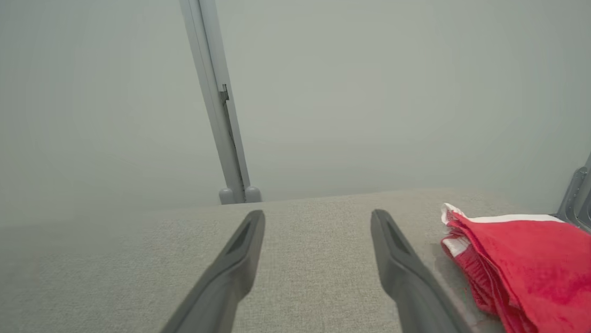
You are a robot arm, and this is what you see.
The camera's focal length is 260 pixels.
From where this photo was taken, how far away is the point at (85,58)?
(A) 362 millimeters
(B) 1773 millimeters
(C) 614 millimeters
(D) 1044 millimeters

C

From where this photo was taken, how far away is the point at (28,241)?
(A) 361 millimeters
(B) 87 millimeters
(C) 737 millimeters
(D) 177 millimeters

A

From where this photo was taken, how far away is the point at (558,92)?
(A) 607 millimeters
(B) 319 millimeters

A

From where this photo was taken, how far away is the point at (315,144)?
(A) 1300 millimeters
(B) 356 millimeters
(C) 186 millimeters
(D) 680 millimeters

D

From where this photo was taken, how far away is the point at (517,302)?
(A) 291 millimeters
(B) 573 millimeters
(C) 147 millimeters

C

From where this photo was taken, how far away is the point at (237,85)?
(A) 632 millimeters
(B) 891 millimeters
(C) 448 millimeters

A

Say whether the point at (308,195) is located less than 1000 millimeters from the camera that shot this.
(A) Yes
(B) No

A

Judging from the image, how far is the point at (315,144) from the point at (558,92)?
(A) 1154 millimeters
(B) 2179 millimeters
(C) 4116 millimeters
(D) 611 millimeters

D

